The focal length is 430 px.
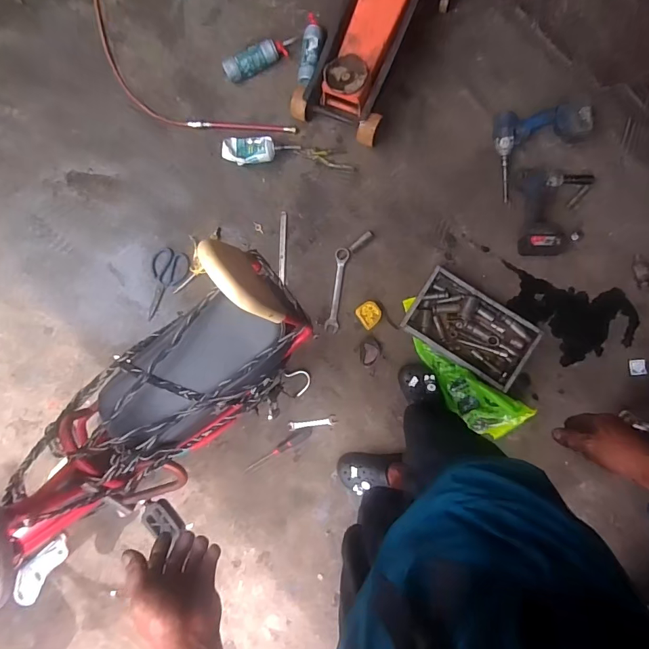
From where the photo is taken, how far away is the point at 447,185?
1261 millimetres

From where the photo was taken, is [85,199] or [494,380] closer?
[494,380]

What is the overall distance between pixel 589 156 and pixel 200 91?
118.4cm

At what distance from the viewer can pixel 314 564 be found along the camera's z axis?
125.8 cm

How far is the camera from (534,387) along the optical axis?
121.4 cm

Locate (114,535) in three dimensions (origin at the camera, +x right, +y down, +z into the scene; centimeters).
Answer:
(-64.9, 65.3, 135.3)

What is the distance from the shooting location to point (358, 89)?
1164 millimetres

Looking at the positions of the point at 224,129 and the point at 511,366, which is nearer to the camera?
the point at 511,366

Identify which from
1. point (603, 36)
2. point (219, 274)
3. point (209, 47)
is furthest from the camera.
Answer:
point (209, 47)

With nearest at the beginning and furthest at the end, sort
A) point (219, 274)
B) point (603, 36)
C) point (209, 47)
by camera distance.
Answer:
point (219, 274) < point (603, 36) < point (209, 47)

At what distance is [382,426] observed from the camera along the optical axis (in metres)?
1.24

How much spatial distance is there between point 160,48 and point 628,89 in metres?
1.38

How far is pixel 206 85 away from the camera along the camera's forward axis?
1356 mm

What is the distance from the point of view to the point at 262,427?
1.29 m

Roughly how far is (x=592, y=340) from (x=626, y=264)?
9.27 inches

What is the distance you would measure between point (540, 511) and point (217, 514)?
1.09 metres

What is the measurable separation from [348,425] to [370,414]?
0.07 metres

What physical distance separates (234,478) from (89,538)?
49.8 cm

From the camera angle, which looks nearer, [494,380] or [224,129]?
[494,380]

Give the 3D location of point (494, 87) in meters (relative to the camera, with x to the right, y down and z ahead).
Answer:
(0.501, -0.695, 1.229)

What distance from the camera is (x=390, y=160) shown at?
1238mm

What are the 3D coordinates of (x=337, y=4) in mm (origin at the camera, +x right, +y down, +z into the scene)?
(39, -968, 1275)

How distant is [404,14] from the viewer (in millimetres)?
1128
